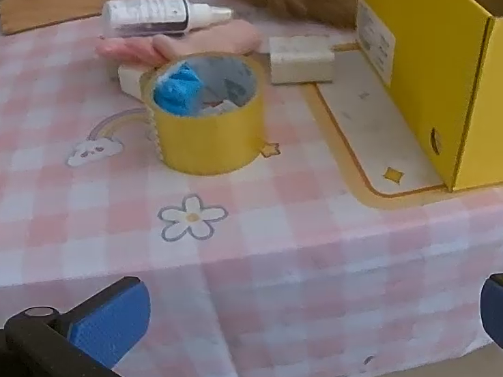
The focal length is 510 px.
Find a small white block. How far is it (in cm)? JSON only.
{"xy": [303, 60], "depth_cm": 40.2}
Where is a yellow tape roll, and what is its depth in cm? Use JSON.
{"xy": [206, 123], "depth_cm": 30.5}
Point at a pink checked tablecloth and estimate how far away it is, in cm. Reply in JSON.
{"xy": [42, 232], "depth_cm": 28.1}
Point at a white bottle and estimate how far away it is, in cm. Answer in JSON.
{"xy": [162, 16], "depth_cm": 40.8}
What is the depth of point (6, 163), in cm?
32.9
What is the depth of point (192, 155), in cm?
31.8
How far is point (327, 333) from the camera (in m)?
0.338
